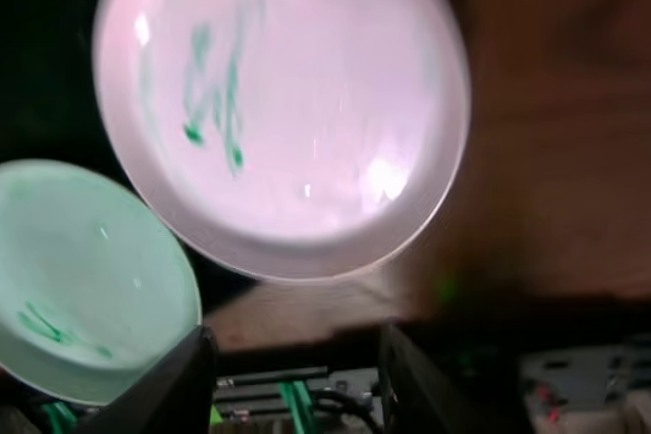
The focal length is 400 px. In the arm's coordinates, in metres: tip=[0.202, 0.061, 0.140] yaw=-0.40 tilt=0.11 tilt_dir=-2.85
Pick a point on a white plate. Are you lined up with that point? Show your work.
White plate: at (282, 128)
Spot straight below the gripper: (315, 148)
Error right in the picture ≈ -0.019 m
Error up in the picture ≈ 0.011 m
Picture right, in the arm's axes = (cos(yaw), sin(yaw)) = (cos(-0.40), sin(-0.40)) = (0.921, -0.389)
Picture up, in the arm's axes = (-sin(yaw), cos(yaw)) = (0.389, 0.921)
Move = error right × picture right + error up × picture up = -0.019 × (0.921, -0.389) + 0.011 × (0.389, 0.921) = (-0.013, 0.018) m
Target = tip + move = (0.202, 0.061) + (-0.013, 0.018) = (0.189, 0.079) m
Distance to move = √((-0.013)² + 0.018²) = 0.022 m
Lined up (within 0.02 m)? 0.022 ≥ 0.02, so no
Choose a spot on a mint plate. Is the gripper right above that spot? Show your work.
Mint plate: at (62, 281)
Spot straight below the gripper: (315, 148)
Error right in the picture ≈ -0.183 m
Error up in the picture ≈ -0.108 m
Picture right, in the arm's axes = (cos(yaw), sin(yaw)) = (cos(-0.40), sin(-0.40)) = (0.921, -0.389)
Picture up, in the arm's axes = (-sin(yaw), cos(yaw)) = (0.389, 0.921)
Move = error right × picture right + error up × picture up = -0.183 × (0.921, -0.389) + (-0.108) × (0.389, 0.921) = (-0.211, -0.028) m
Target = tip + move = (0.202, 0.061) + (-0.211, -0.028) = (-0.009, 0.033) m
Distance to move = √((-0.211)² + (-0.028)²) = 0.213 m
Lined up (within 0.02 m)? 0.213 ≥ 0.02, so no
